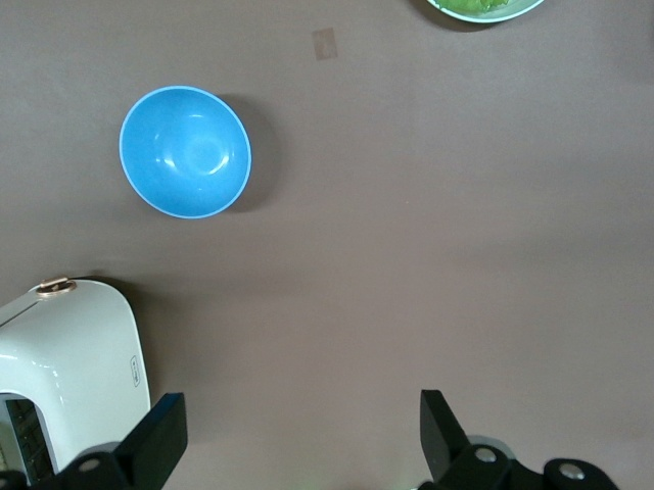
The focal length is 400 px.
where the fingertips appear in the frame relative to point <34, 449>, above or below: Above.
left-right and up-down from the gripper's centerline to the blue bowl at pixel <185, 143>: Left 6 in, then up 6 in.
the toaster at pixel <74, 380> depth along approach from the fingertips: 9 in.
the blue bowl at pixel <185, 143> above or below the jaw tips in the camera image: Above.
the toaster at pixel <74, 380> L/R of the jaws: Left.
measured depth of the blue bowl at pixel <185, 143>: 18 in.
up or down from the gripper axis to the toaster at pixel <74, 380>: Down.
